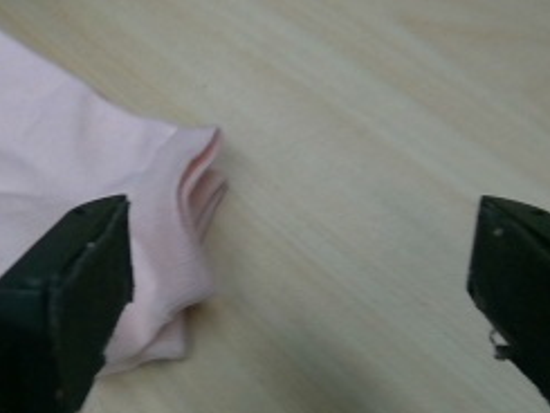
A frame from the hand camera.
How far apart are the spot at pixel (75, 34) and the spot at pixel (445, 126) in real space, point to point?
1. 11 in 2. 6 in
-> 2.
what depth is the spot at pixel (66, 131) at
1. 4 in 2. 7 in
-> 2.
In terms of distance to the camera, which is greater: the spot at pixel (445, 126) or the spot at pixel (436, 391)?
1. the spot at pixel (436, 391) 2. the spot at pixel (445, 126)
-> 2.
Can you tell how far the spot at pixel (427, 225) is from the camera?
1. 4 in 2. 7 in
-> 2.
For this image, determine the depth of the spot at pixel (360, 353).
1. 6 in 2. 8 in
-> 1.
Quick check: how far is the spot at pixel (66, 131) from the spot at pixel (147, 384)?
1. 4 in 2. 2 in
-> 1.
